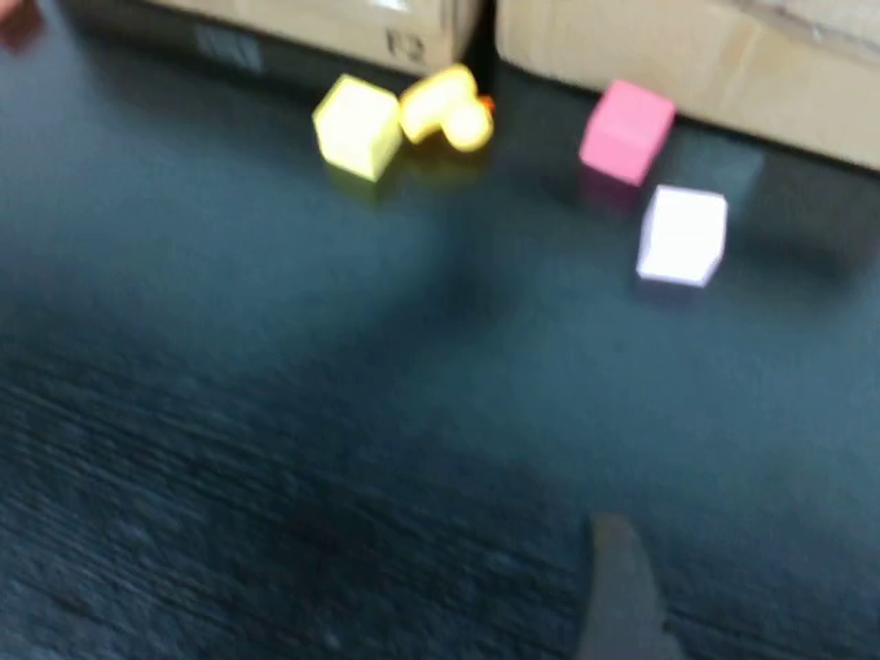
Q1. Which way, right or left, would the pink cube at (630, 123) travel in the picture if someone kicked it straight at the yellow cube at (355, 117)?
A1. left

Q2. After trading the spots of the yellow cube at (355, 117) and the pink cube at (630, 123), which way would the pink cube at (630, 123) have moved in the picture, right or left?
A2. left

